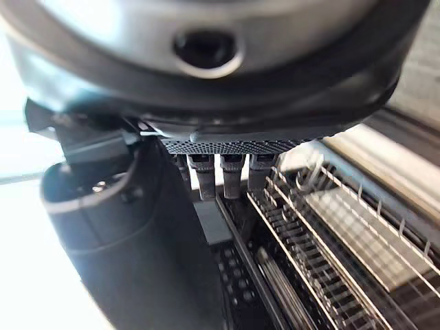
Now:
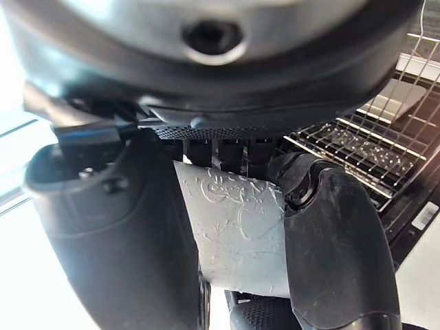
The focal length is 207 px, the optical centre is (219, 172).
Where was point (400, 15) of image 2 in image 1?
on the gripper
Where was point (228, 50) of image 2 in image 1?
moved
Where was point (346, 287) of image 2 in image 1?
out of view
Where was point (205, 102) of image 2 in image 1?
moved
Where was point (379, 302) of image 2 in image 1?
out of view
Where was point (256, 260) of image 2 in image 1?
out of view
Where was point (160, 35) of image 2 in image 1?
moved
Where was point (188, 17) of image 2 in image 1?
moved
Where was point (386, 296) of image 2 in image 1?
out of view
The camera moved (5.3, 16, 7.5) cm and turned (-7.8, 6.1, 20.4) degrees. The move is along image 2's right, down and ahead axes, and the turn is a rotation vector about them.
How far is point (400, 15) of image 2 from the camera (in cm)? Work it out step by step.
Match in image 1: it moves with the camera, so can't triangulate
Estimated depth ≈ 4.1 cm
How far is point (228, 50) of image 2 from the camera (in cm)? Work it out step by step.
Match in image 1: it moved, so can't triangulate
Estimated depth ≈ 4.4 cm
